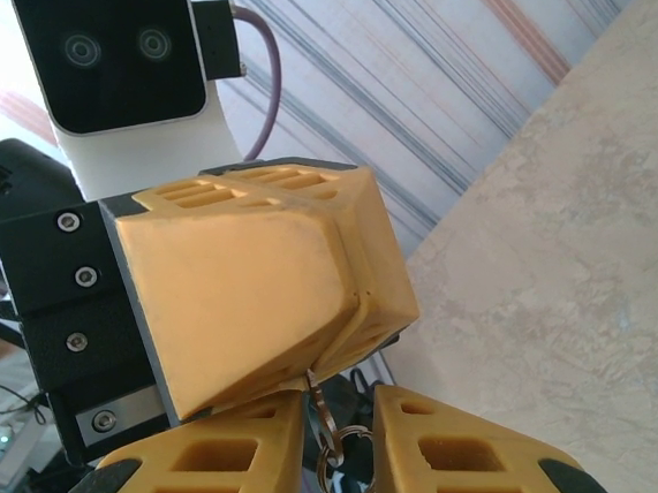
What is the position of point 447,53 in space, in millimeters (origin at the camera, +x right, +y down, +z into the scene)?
(173, -280, 653)

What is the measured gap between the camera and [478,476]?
0.198 ft

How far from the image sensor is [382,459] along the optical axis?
0.083 meters

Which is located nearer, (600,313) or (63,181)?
(63,181)

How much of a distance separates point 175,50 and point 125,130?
27mm

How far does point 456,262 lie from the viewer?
0.589 metres

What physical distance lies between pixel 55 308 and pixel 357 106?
60.0 centimetres

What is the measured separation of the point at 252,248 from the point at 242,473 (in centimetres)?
3.1

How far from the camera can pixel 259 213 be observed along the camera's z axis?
0.064 m

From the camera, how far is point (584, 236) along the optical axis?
444 mm

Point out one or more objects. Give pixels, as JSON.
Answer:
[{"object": "small metal ring", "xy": [341, 441]}]

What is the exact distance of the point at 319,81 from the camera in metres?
0.639

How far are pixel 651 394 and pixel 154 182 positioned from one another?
359mm

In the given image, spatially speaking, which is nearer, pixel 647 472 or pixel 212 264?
pixel 212 264

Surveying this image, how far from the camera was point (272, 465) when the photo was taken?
6.4cm

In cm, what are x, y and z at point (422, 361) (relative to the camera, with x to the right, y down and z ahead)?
(11.0, 13.5, 53.4)

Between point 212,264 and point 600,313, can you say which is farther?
point 600,313

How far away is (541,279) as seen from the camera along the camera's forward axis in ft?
1.510
